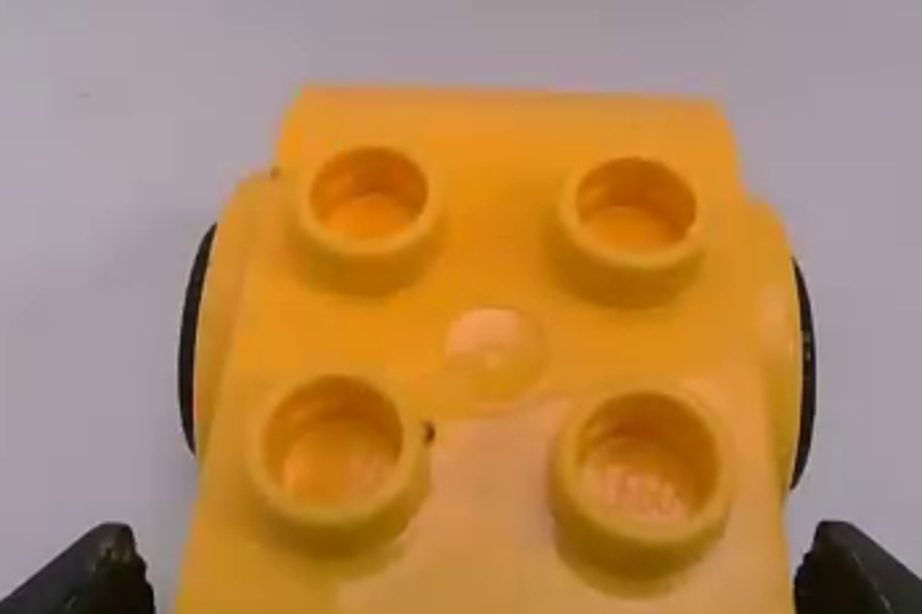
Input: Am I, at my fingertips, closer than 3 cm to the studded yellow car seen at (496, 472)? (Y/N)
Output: N
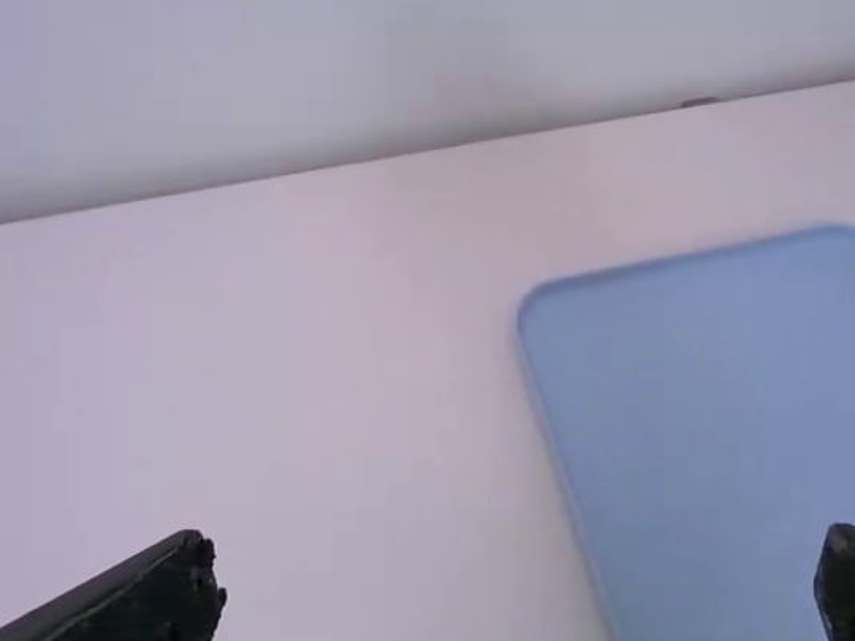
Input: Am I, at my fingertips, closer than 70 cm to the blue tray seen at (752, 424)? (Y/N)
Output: Y
